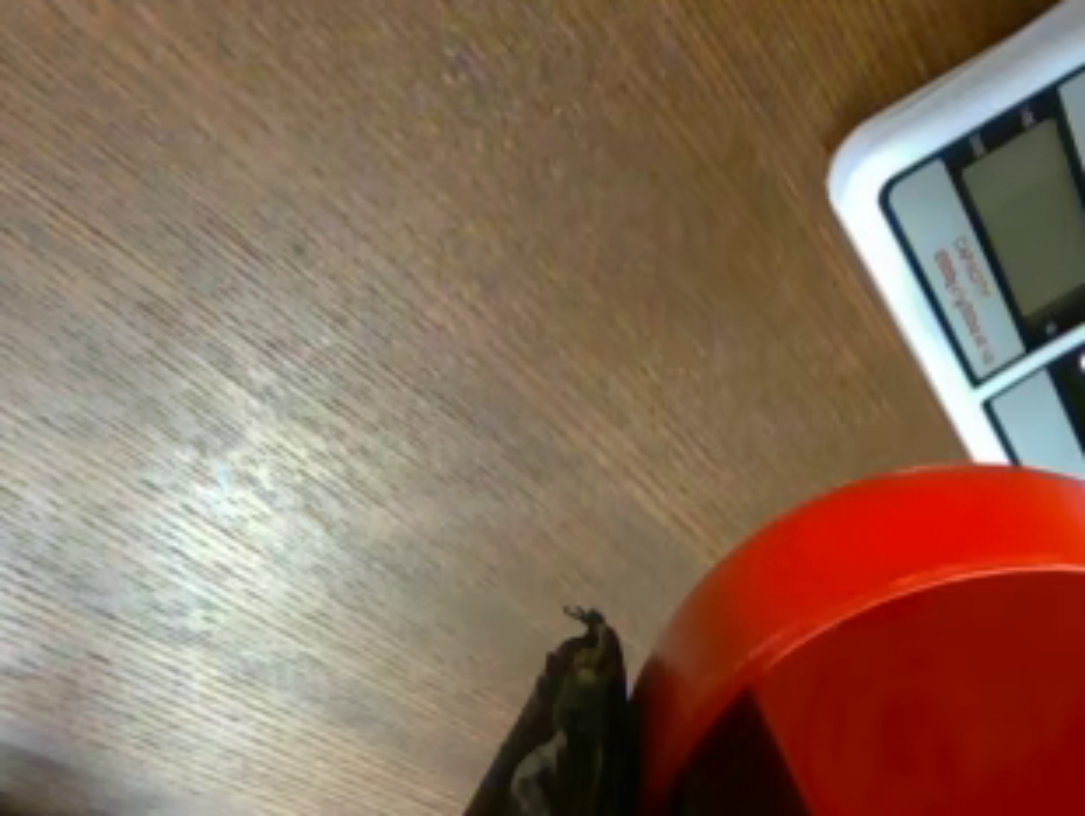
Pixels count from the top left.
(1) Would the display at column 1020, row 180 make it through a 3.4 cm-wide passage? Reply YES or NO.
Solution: YES
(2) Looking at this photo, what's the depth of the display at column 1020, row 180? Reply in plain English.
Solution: The distance from the camera to the display at column 1020, row 180 is 22.4 cm.
